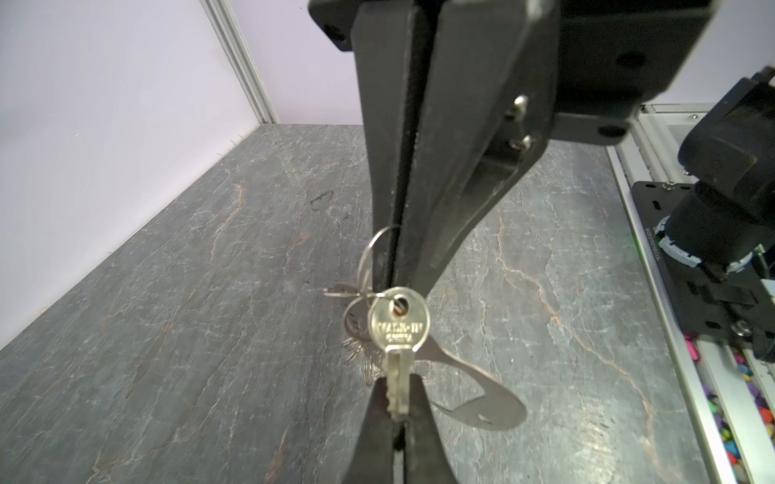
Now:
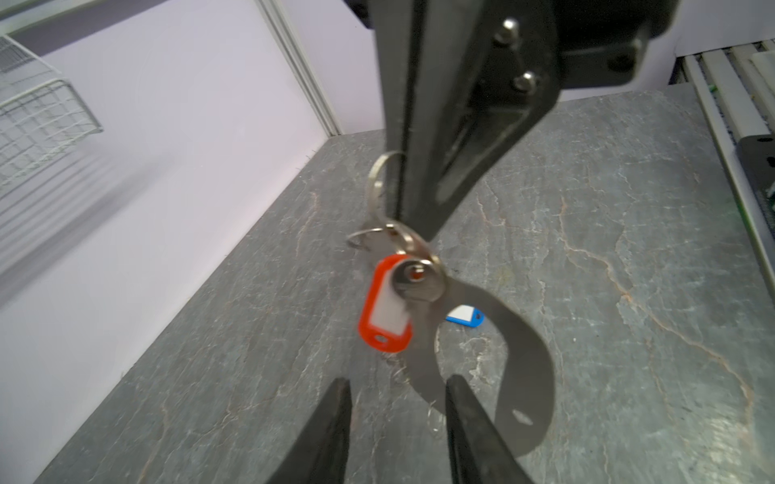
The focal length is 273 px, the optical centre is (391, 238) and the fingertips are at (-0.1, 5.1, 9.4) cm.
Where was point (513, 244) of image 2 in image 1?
[456, 261]
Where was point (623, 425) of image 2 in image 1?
[555, 446]
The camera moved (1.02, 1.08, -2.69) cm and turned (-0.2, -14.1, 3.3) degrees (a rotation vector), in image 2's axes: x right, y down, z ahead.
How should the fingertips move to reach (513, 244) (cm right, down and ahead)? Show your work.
Same point in image 1: (456, 261)
Lens distortion: small
Without the rotation = (456, 261) rotated by (0.2, 14.1, -3.3) degrees = (534, 256)
Shift in x = 534 − 513 = 21 px
Pixels from centre = 534 − 391 = 143 px
Depth = (focal length × move right − pixels from centre × move ahead) / shift = (273 × 1.02 − 143 × (-2.69)) / 21 = (278.46 − (-384.67)) / 21 = 663.13 / 21 = 31.6 cm
Right of the camera = (x − centre x) × depth / focal length = (513 − 391) × 31.6 / 273 = 14.1 cm
Down from the camera = (y − centre y) × depth / focal length = (244 − 238) × 31.6 / 273 = 0.7 cm
From the fingertips = (right, down, depth) − fingertips = (14.1, 0.7, 31.6) − (-0.1, 5.1, 9.4) = (14.2, -4.4, 22.2) cm
Would closing now pinch that exact spot? no
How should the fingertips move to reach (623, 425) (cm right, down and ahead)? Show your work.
Same point in image 1: (555, 446)
Lens distortion: small
Without the rotation = (555, 446) rotated by (0.2, 14.1, -3.3) degrees = (680, 476)
Shift in x = 680 − 623 = 57 px
Pixels from centre = 680 − 391 = 289 px
Depth = (focal length × move right − pixels from centre × move ahead) / shift = (273 × 1.02 − 289 × (-2.69)) / 57 = (278.46 − (-777.41)) / 57 = 1055.87 / 57 = 18.5 cm
Right of the camera ≈ 15.7 cm
Down from the camera ≈ 11.9 cm
From the fingertips = (right, down, depth) − fingertips = (15.7, 11.9, 18.5) − (-0.1, 5.1, 9.4) = (15.8, 6.8, 9.1) cm
Would closing now pinch that exact spot? no
